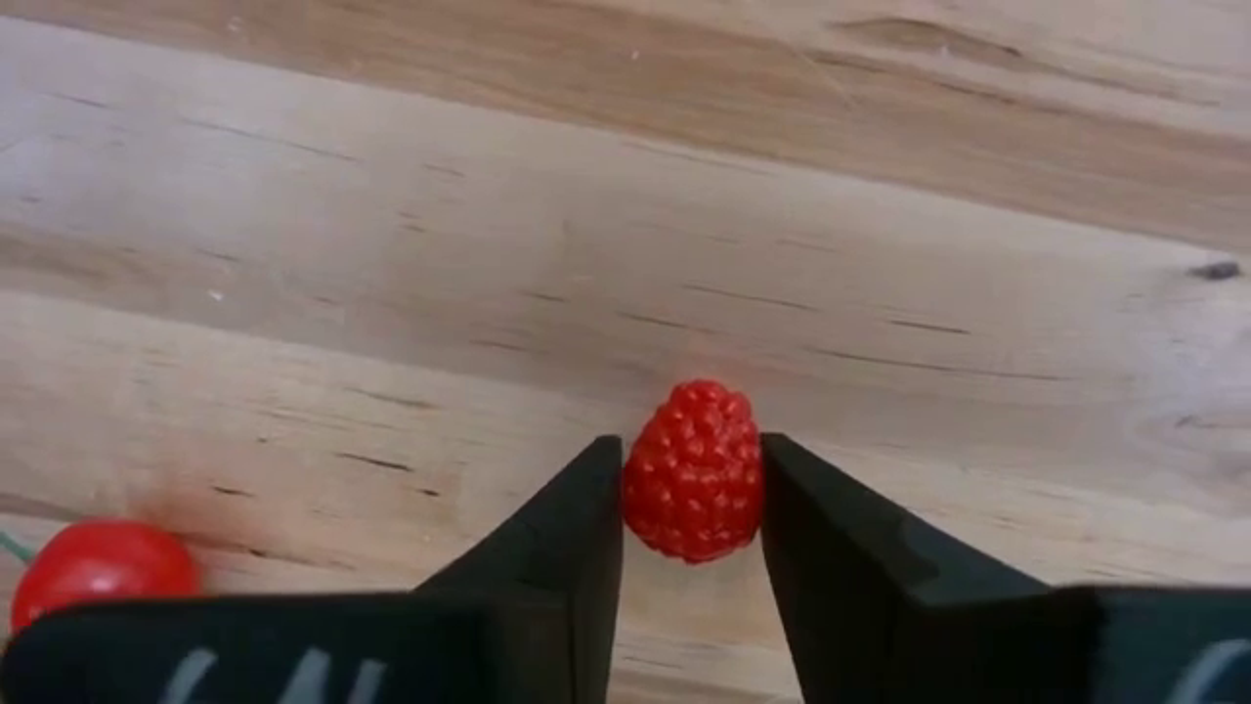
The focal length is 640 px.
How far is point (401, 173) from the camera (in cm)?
10.2
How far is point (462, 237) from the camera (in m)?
0.105
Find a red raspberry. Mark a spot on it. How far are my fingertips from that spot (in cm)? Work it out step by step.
Where the fingertips would meet: pixel (699, 461), depth ≈ 10.9 cm
Red raspberry: pixel (692, 470), depth ≈ 9.4 cm
Forward = object depth − fingertip depth = 9.4 − 10.9 = -1.5 cm
Right of the fingertips ≈ -0.2 cm
Down from the fingertips ≈ -0.1 cm
Total distance = √(forward² + right² + down²) = √((-1.5)² + (-0.2)² + (-0.1)²) = 1.5 cm
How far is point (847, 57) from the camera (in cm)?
9.4
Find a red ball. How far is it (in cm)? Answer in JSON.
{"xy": [81, 568], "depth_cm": 10.7}
